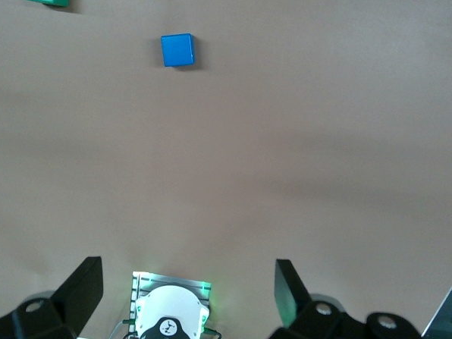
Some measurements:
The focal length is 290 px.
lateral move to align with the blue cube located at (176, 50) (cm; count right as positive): -4.5
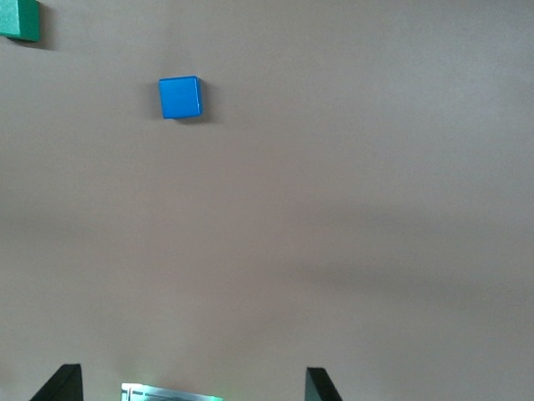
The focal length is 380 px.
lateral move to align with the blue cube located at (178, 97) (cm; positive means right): -4.4
